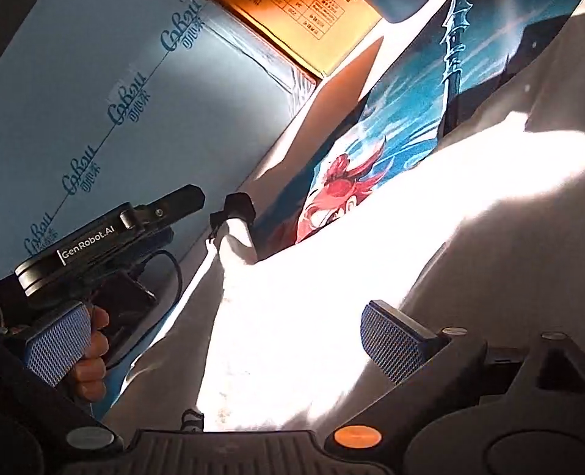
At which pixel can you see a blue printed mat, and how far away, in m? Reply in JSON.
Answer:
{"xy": [409, 120], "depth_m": 0.249}

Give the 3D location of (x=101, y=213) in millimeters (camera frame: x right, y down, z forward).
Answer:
(-186, -21, 418)

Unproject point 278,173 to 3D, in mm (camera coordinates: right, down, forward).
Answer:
(-11, -53, 377)

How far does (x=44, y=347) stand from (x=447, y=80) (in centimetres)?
23.3

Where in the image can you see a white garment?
(391, 254)

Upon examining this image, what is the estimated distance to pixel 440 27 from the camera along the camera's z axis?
0.904 ft

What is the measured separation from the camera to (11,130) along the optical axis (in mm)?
369

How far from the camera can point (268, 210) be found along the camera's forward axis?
34.4 cm

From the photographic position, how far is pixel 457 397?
74mm

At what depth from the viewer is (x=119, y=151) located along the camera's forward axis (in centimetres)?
40.1

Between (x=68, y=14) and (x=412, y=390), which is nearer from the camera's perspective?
(x=412, y=390)

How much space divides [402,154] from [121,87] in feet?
0.897

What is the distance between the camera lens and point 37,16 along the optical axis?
334mm

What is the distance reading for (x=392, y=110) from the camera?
0.274m

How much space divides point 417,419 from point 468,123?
0.159 metres

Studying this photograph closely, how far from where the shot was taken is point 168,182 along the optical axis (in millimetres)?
423

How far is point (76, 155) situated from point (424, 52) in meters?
0.319

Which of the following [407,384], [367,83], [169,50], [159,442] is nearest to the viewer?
[159,442]

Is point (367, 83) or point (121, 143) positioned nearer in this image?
point (367, 83)
